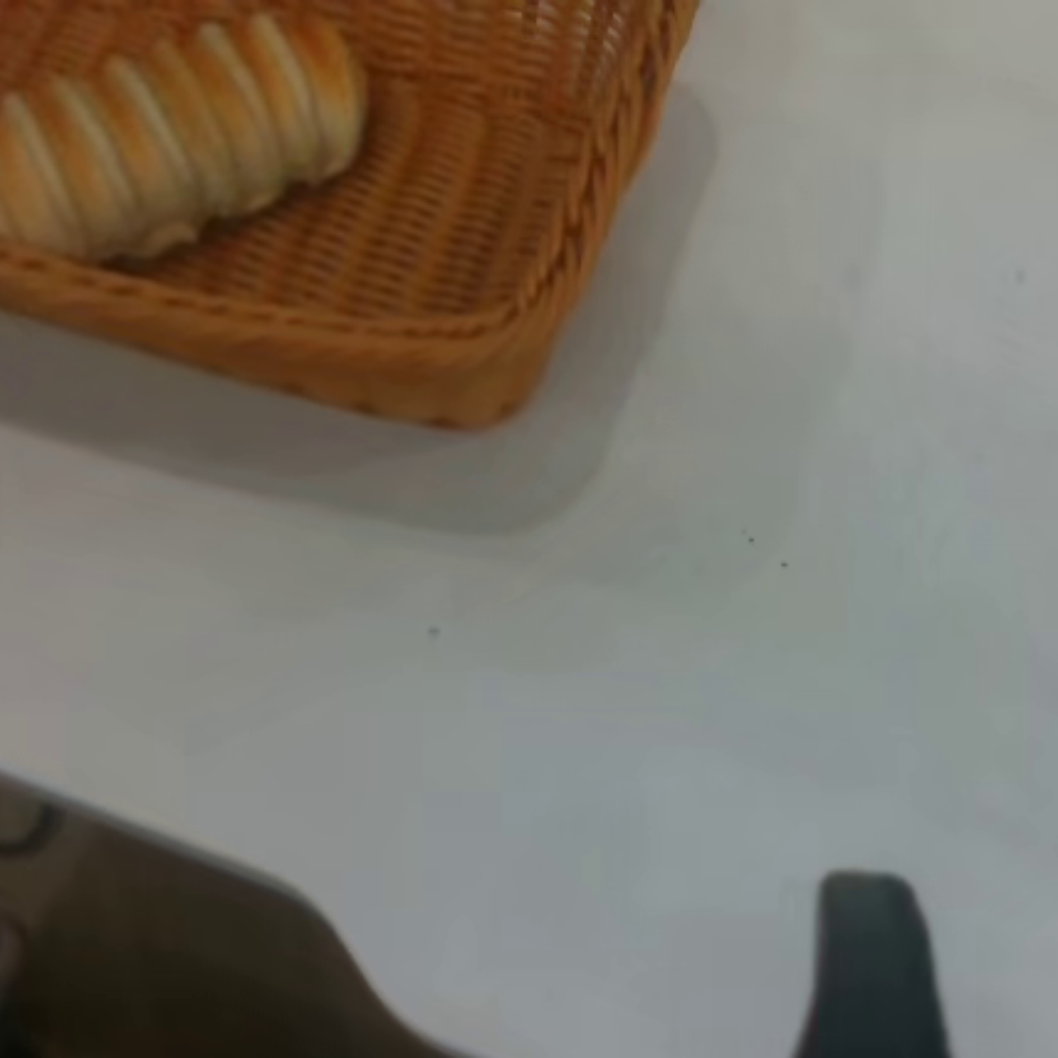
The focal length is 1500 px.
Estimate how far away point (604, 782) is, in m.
0.441
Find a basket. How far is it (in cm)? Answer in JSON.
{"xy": [490, 270], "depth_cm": 50.4}
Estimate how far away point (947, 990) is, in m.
0.419
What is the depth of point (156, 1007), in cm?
126.1
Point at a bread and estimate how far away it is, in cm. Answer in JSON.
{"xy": [142, 147], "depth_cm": 46.3}
